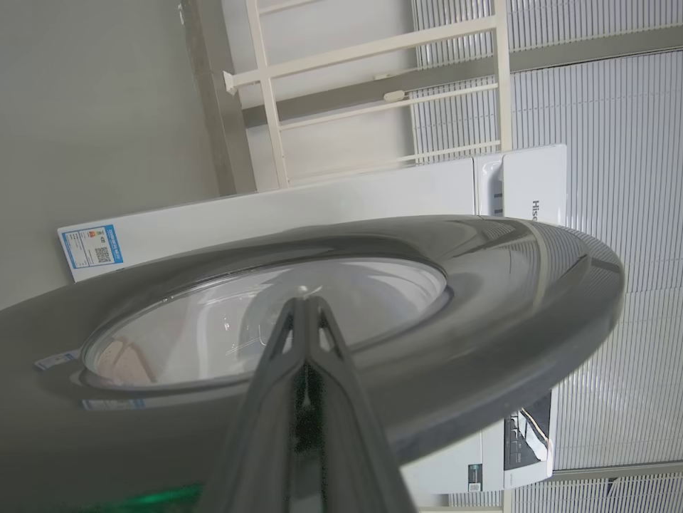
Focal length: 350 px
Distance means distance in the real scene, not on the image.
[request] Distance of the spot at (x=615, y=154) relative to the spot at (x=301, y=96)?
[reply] 1.04 m
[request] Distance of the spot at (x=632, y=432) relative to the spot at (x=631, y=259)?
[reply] 0.68 m
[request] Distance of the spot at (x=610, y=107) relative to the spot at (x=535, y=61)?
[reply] 0.28 m
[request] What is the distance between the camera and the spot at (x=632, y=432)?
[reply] 1.35 m
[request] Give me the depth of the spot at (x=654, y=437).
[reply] 1.36 m
